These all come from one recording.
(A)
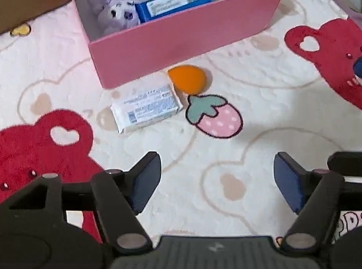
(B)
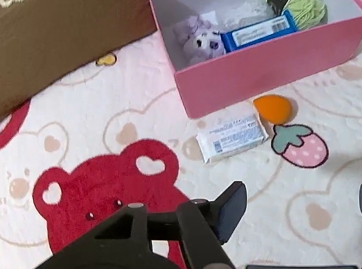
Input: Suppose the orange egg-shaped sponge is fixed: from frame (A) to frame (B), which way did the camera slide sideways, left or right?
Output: left
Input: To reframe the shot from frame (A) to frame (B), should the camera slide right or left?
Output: left
